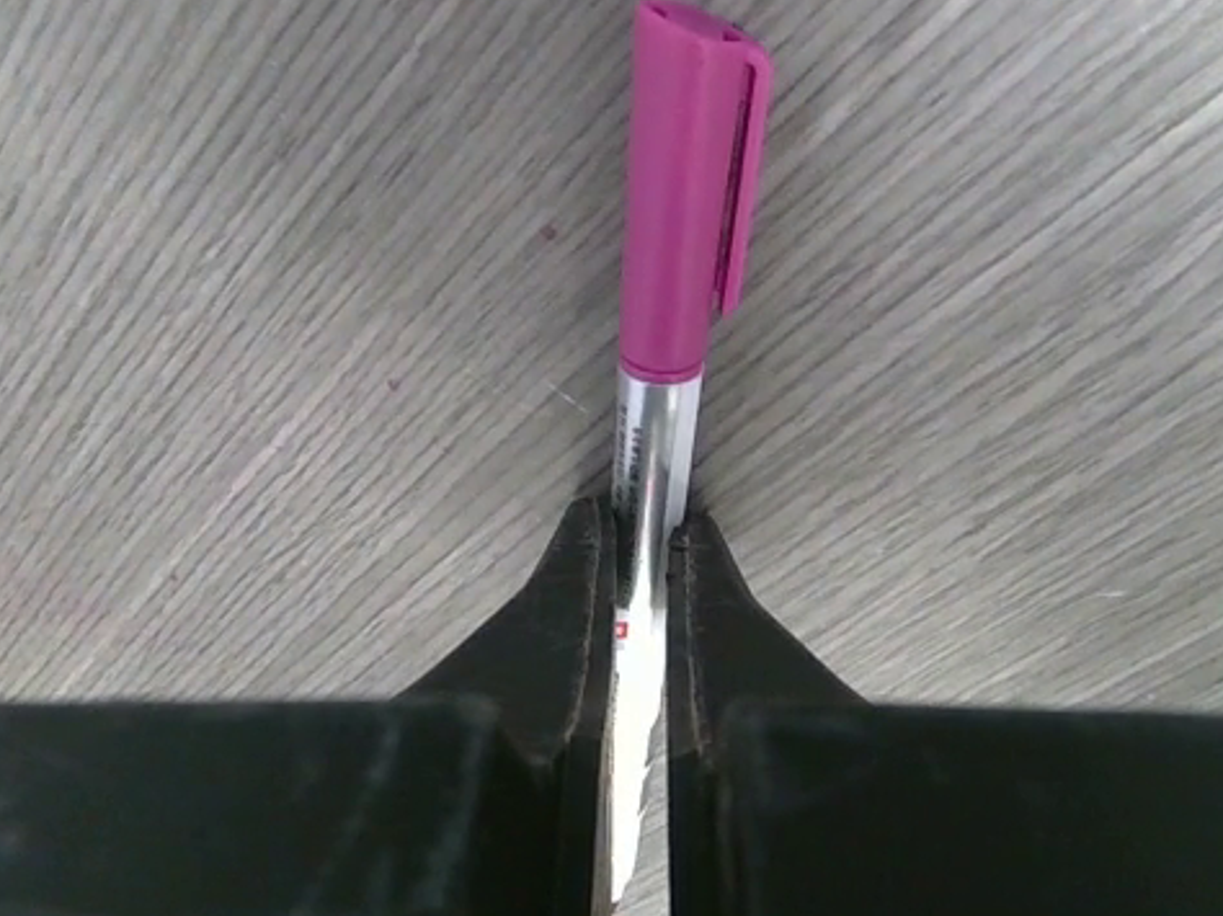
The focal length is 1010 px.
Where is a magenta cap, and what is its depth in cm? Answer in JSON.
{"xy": [697, 70], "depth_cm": 10.2}
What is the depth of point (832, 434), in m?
0.139
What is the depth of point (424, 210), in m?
0.126
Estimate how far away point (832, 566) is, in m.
0.152
